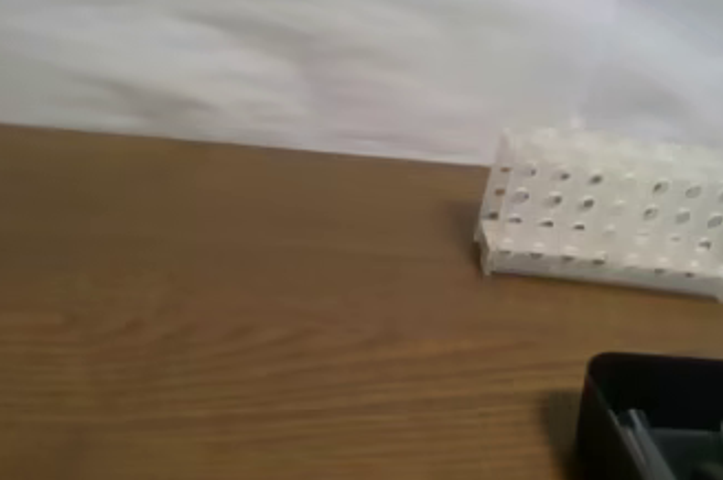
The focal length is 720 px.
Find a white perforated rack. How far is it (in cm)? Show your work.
Position in the image: (613, 210)
Opposite edges: (620, 283), (637, 141)
Size in pixels = sqrt((637 - 620)^2 + (283 - 141)^2) = 143 px
Real size ≈ 9.9 cm
Depth = focal length * real size / size in pixels = 720 * 9.9 / 143 = 49.8 cm
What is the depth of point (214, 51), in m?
0.60
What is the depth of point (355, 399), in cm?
36.8
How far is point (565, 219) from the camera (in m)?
0.48
